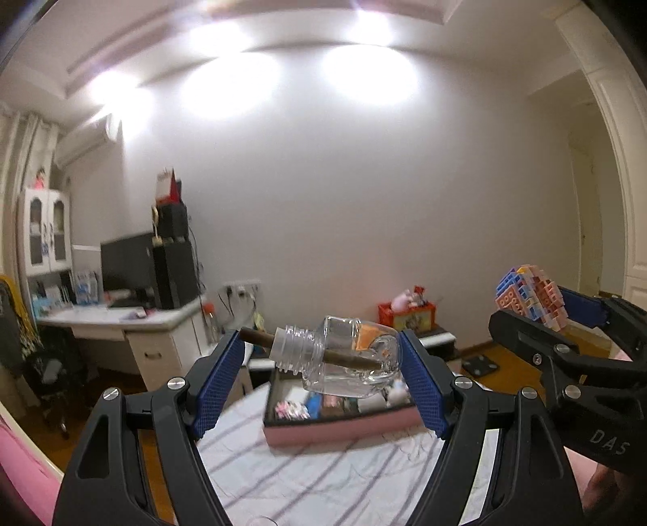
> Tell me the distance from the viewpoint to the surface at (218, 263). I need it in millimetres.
Looks like 1496 mm.
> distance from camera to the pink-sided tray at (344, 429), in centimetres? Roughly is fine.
It's 33 cm away.
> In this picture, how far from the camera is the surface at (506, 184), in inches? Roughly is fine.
The depth is 62 in.
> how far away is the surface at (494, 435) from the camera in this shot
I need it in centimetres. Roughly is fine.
About 25 cm.
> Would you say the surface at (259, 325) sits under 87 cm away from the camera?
no
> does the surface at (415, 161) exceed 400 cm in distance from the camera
no
